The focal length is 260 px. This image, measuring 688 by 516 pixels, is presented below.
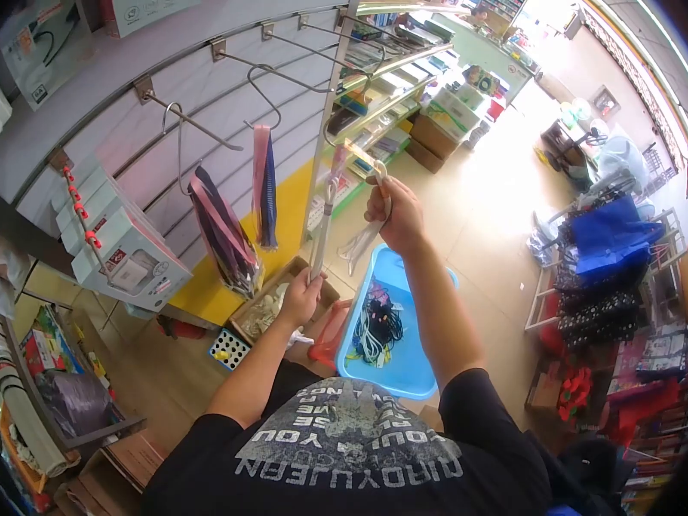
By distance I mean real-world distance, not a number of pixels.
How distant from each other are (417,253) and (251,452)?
337 mm

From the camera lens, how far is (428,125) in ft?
5.589

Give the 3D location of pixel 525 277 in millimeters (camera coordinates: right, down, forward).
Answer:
(1680, 177, 2008)

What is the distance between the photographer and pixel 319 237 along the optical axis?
62.00 inches

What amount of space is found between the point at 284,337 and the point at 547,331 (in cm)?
209.1

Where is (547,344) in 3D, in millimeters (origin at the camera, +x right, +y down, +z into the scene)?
(1657, 688, 1571)

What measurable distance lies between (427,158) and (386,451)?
6.897 ft

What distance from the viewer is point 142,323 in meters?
1.368

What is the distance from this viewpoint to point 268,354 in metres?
0.437

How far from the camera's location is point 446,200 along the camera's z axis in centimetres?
189.8

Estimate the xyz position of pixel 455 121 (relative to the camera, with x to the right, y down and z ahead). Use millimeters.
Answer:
(806, -967, 1578)

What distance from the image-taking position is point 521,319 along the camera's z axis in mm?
1864

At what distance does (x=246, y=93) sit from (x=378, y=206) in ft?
0.970

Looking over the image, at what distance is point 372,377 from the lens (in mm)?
937

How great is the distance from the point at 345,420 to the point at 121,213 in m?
0.363

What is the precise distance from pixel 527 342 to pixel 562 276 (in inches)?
28.36

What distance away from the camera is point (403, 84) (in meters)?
1.137

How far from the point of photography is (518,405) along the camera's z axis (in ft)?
5.154
